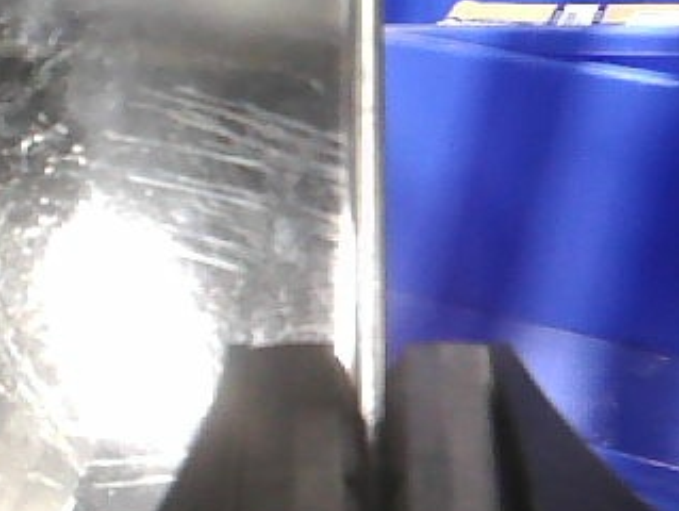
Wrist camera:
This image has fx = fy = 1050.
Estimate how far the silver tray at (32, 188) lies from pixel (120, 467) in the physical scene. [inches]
2.2 in
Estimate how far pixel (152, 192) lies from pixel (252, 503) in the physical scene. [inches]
4.2 in
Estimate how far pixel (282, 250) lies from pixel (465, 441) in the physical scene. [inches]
3.2 in
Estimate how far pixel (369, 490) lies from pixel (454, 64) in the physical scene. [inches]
21.5 in
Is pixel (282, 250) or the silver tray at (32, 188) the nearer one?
pixel (282, 250)
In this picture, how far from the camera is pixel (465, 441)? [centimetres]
10.2 cm
